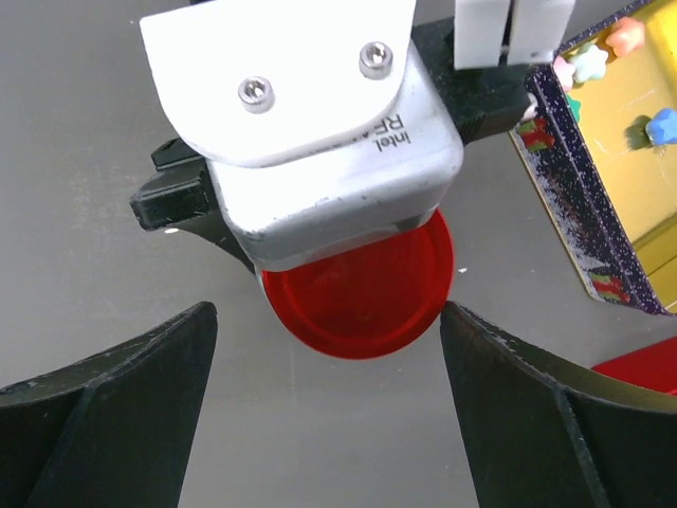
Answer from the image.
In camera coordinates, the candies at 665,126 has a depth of 269 millimeters.
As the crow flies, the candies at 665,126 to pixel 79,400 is 345 millimeters.
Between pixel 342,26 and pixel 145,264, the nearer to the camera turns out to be pixel 342,26.
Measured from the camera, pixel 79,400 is 70 millimeters away.
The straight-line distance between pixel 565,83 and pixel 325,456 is 282 millimeters.
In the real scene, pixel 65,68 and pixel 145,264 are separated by 117 millimeters, point to point.
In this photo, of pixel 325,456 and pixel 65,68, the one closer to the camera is pixel 65,68.
